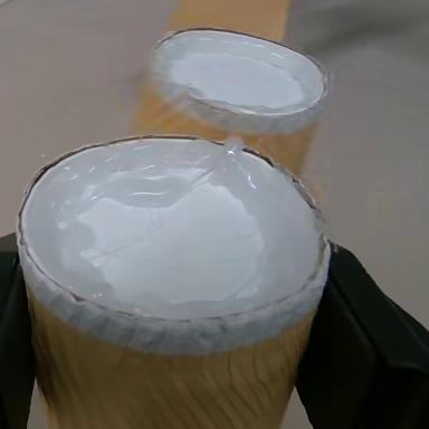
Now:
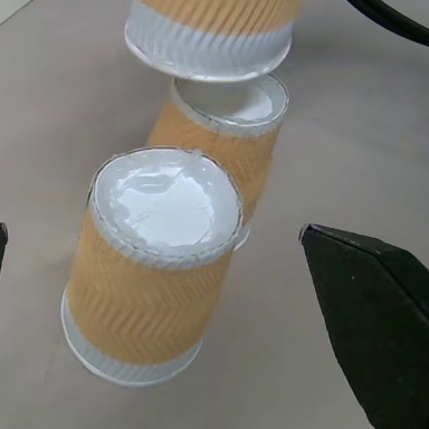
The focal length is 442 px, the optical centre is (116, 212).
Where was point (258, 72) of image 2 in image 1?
moved
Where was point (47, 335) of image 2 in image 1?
hidden
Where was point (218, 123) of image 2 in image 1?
moved
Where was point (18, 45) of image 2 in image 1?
out of view
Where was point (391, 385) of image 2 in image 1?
on the gripper
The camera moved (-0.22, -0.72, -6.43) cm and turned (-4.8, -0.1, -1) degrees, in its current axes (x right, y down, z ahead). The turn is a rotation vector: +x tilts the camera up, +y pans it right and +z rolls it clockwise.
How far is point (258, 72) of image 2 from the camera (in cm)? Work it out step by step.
Match in image 1: it moved, so can't triangulate
Depth by eye ≈ 17.4 cm
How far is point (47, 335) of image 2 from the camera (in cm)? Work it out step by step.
Match in image 1: hidden, so can't triangulate
Depth by eye ≈ 21.0 cm
